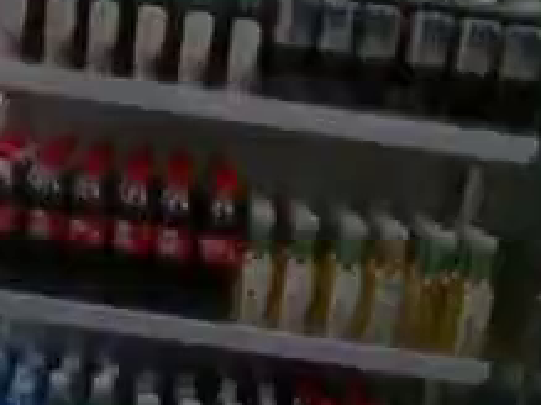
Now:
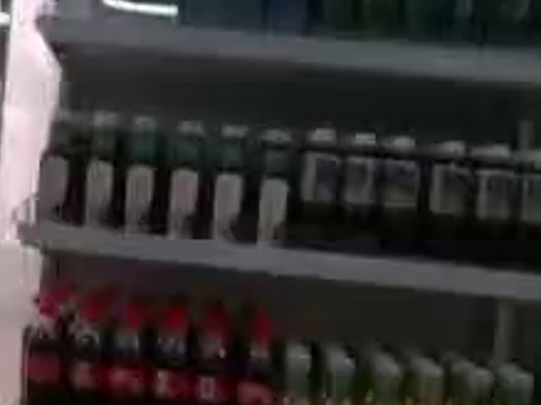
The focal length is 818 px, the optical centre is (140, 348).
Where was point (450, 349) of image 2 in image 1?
[417, 209]
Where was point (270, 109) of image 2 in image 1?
out of view
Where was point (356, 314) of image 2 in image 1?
[324, 169]
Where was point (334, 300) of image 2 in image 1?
[303, 157]
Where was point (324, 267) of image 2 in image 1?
[295, 118]
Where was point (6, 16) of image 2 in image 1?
out of view
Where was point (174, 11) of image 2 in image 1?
out of view
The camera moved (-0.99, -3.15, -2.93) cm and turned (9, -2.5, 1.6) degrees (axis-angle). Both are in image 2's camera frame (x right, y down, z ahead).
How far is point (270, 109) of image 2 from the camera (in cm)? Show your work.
Same point in image 1: out of view, so can't triangulate
Depth by eye ≈ 162.0 cm
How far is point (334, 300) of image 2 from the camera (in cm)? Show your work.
Same point in image 1: (303, 157)
Lens distortion: small
Corrected for the turn = (303, 157) rotated by (-9, 2.5, -1.6) degrees = (333, 283)
Disparity in y = 283 − 300 = -17 px
Pixels from centre = 283 − 348 = -65 px
Depth = (focal length × move down − pixels from centre × move ahead) / disparity = (818 × (-3.15) − (-65) × (-2.93)) / (-17) = (-2576.7 − 190.45) / (-17) = -2767.15 / (-17) = 162.8 cm
